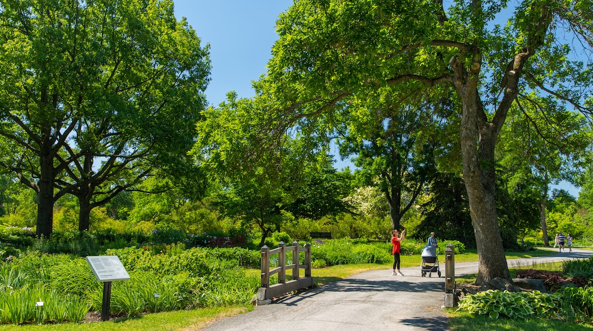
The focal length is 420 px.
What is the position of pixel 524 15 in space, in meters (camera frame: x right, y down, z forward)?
(5.77, -3.78, 10.59)

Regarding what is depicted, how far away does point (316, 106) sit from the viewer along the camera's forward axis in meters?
13.0

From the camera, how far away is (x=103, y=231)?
24625 mm

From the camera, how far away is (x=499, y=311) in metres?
7.98

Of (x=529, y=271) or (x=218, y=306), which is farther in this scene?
(x=529, y=271)

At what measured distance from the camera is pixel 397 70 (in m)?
11.8

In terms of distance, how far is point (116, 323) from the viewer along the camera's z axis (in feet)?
23.6

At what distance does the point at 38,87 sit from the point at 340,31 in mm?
15229

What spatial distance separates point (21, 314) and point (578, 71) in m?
15.8

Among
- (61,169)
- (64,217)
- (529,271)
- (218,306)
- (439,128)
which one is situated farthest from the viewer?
(64,217)

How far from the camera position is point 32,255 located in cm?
1086

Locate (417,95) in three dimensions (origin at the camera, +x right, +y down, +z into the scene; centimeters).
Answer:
(429, -248, 1491)

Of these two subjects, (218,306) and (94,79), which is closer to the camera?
(218,306)

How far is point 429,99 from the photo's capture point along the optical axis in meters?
15.4

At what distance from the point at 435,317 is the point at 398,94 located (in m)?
9.08

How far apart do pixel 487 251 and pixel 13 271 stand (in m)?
10.9

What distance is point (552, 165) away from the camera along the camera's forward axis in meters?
14.9

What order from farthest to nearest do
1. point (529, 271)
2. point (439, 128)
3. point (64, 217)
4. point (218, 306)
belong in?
point (64, 217) > point (439, 128) > point (529, 271) > point (218, 306)

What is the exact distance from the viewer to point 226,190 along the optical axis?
25.7 m

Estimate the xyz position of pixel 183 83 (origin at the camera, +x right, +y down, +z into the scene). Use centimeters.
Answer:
(-612, -443, 2269)

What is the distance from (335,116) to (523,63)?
235 inches

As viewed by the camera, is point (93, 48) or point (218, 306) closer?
point (218, 306)

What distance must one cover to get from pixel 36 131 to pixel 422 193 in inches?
1137
